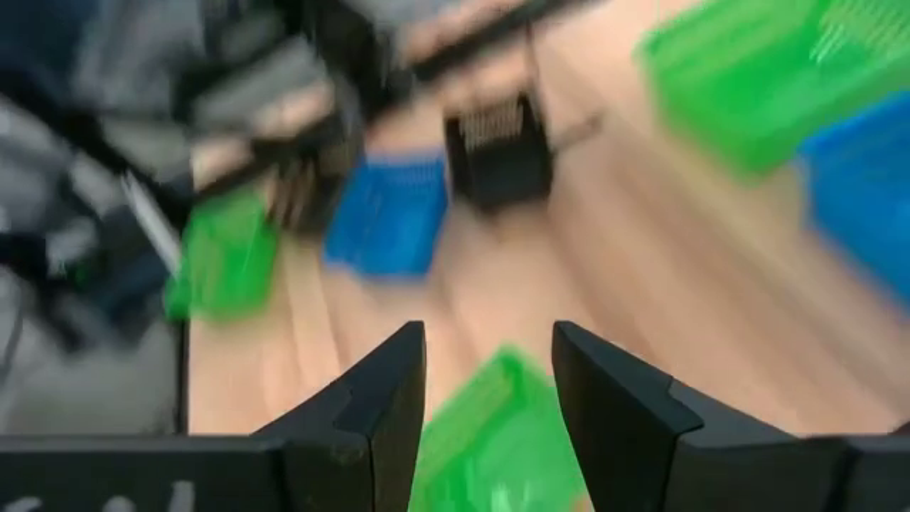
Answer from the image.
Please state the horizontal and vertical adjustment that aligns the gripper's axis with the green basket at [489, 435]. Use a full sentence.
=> The in-plane displacement from the gripper axis to the green basket at [489, 435] amounts to 22 mm right and 228 mm down.
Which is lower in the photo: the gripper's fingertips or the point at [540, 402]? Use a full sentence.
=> The point at [540, 402] is lower in the photo.
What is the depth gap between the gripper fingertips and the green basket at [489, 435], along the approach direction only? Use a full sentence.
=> To be level with the green basket at [489, 435], the gripper must still advance 226 mm.
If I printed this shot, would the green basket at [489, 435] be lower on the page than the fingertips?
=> Yes.
